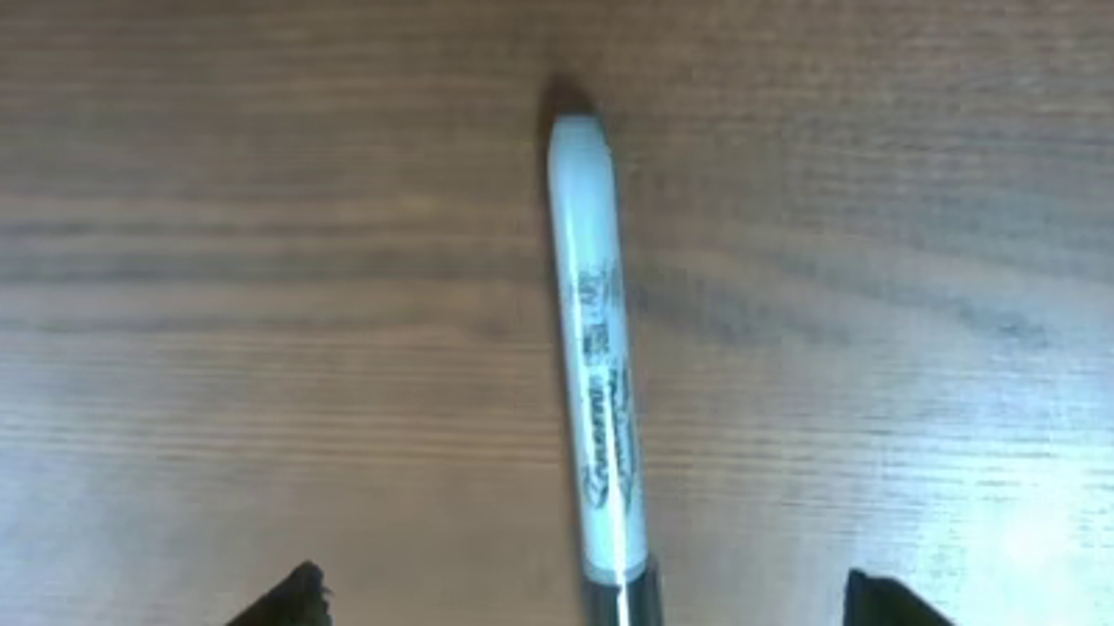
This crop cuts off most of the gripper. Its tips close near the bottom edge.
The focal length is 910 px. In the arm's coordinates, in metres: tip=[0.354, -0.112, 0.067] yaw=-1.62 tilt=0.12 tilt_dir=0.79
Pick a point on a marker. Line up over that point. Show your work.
Marker: at (624, 613)
Going straight down, the gripper lands at: (633, 352)
Gap right in the image ≈ 0.000 m
Gap up in the image ≈ -0.056 m
Image right, in the arm's axes = (cos(yaw), sin(yaw)) = (cos(-1.62), sin(-1.62)) = (-0.049, -0.999)
Image up, in the arm's axes = (-sin(yaw), cos(yaw)) = (0.999, -0.049)
Move = gap right × image right + gap up × image up = 0.000 × (-0.049, -0.999) + (-0.056) × (0.999, -0.049) = (-0.056, 0.003) m
Goal = tip + move = (0.354, -0.112) + (-0.056, 0.003) = (0.298, -0.109) m
Distance to move = √((-0.056)² + 0.003²) = 0.056 m
Lined up to begin with (within 0.02 m)? 0.056 ≥ 0.02, so no
